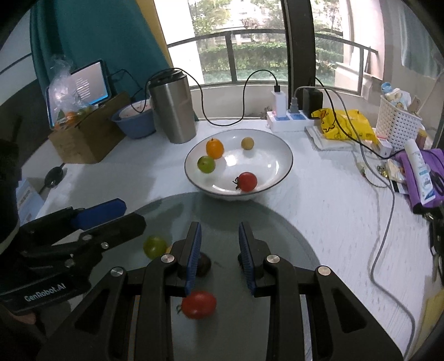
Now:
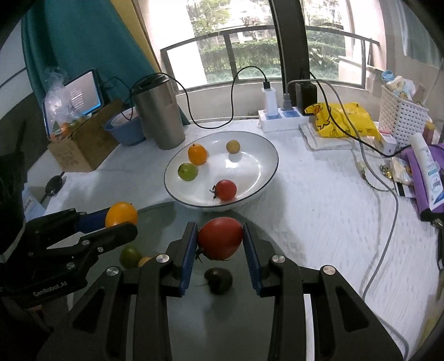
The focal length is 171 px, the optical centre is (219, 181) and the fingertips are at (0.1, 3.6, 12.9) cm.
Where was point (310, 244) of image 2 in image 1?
[322, 230]
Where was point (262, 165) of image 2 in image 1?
[277, 160]
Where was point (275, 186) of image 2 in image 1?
[289, 180]
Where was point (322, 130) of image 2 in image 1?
[328, 133]
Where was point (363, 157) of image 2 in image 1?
[364, 158]
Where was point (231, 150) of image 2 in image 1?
[246, 147]
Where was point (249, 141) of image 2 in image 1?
[263, 139]
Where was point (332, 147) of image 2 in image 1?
[335, 148]
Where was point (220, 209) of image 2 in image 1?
[244, 198]
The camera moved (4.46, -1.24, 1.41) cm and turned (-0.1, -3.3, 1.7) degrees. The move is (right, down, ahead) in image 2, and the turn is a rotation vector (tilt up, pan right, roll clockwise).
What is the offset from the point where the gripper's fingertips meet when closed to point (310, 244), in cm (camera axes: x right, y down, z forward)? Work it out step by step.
In image 1: (322, 230)
Lens distortion: too large to triangulate
Estimated depth ≈ 16.0 cm
Right of the camera ≈ 10.1 cm
Down from the camera ≈ 7.0 cm
Offset = (right, down, depth) - fingertips = (10.1, 7.0, 16.0) - (0.1, 3.6, 12.9) = (10.0, 3.4, 3.1) cm
Would the fingertips close on that exact spot? no
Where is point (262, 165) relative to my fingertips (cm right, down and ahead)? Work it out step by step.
In image 1: (277, 160)
Lens distortion: too large to triangulate
Estimated depth ≈ 26.0 cm
Right of the camera = (x - centre x) × depth / focal length = (262 - 219) × 26.0 / 171 = 6.5 cm
Down from the camera = (y - centre y) × depth / focal length = (165 - 181) × 26.0 / 171 = -2.4 cm
Offset = (right, down, depth) - fingertips = (6.5, -2.4, 26.0) - (0.1, 3.6, 12.9) = (6.4, -6.0, 13.1) cm
Would the fingertips close on that exact spot? no
